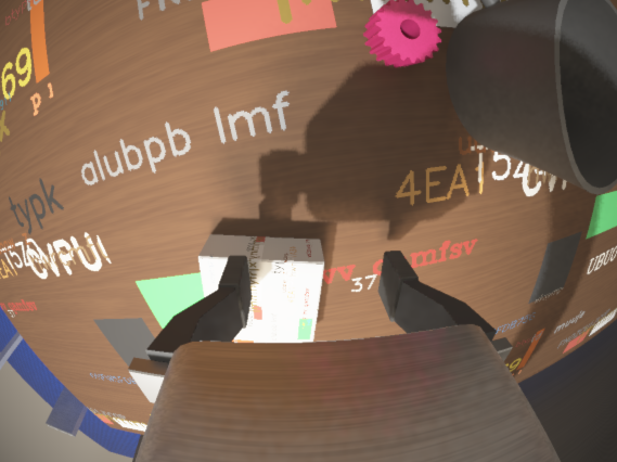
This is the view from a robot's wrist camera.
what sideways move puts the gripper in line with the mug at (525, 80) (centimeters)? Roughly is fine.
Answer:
right 7
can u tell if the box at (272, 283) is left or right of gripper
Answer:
left
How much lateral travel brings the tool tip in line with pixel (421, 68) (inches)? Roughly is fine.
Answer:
right 2
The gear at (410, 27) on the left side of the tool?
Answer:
no
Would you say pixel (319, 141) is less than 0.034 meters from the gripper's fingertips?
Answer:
no
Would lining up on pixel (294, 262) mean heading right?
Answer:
no
